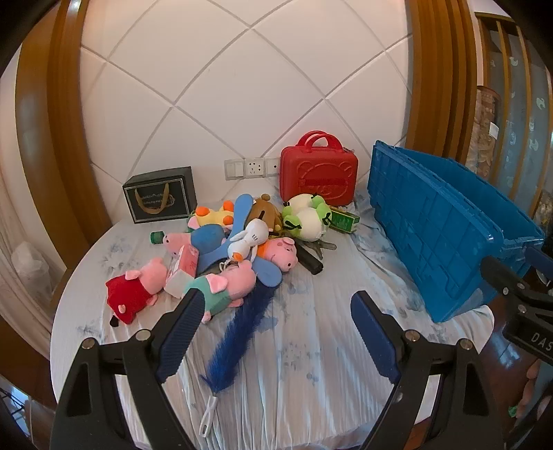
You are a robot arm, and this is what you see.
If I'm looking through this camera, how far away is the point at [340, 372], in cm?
34.4 centimeters
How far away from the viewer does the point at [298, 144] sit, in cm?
76.4 centimeters
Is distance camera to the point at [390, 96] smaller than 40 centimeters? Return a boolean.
False
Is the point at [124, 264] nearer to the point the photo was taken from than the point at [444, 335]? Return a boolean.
False
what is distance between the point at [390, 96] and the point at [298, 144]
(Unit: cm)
54.0 centimeters
